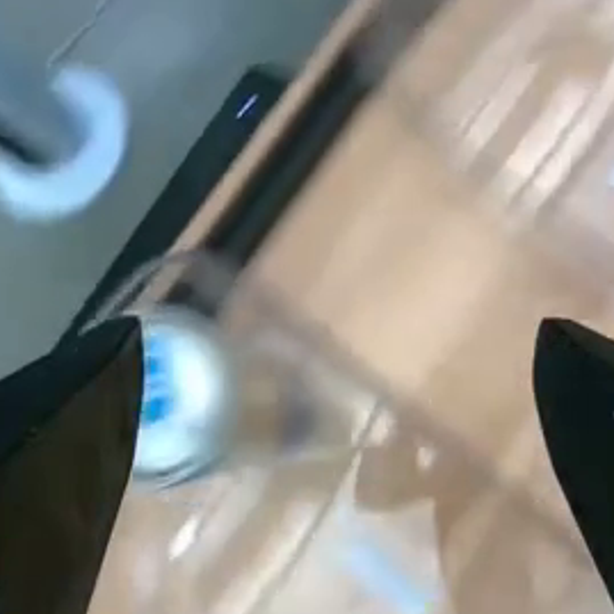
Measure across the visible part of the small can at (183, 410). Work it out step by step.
Physical size ≈ 7.9 cm
Endpoints: (180, 481), (188, 310)
Size in the image = √((188 - 180)² + (481 - 310)²) = 171 px
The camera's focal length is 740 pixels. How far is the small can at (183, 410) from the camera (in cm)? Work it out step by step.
Depth = focal length × physical size / size in the image = 740 × 7.9 / 171 = 34.2 cm
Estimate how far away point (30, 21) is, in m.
1.449
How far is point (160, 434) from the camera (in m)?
0.338
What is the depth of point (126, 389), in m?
0.097
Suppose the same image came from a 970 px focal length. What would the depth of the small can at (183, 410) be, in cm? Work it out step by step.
Depth = focal length × physical size / size in the image = 970 × 7.9 / 171 = 44.8 cm
